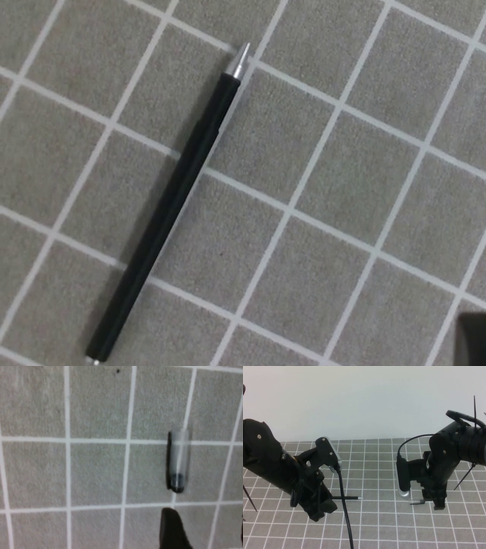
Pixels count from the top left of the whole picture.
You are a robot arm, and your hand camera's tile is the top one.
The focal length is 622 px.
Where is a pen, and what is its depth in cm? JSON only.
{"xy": [171, 200], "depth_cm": 25.4}
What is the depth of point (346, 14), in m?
0.267
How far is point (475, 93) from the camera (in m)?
0.267
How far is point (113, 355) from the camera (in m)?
0.250
